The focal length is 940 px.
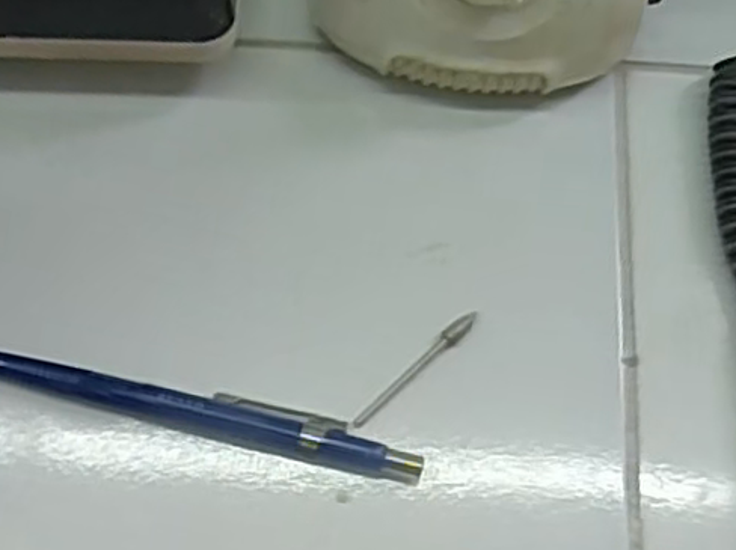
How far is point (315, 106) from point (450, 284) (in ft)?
0.221

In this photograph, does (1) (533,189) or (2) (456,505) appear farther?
(1) (533,189)

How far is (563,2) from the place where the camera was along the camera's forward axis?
25.8 cm

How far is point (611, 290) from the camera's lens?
270mm

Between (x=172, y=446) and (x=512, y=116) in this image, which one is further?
(x=512, y=116)

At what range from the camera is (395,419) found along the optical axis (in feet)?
0.834

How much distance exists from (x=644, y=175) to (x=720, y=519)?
0.102 meters

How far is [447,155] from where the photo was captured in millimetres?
281

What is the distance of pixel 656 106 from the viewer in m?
0.292

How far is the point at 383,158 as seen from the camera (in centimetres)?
28.0

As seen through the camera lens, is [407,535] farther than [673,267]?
No

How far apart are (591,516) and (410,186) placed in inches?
4.18

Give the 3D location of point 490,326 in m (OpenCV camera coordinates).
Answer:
(0.035, 0.015, 0.266)

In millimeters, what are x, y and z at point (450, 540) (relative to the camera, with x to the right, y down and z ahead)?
(21, 69, 243)

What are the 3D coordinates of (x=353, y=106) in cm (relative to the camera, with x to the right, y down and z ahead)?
(-0.4, -5.1, 28.4)

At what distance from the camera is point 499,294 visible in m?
0.269

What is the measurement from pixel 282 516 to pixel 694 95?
0.583 feet

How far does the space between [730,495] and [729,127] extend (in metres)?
0.107

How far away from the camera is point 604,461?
0.252 metres

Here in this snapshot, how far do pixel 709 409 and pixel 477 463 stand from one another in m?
0.065

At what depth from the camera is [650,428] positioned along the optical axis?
254 millimetres
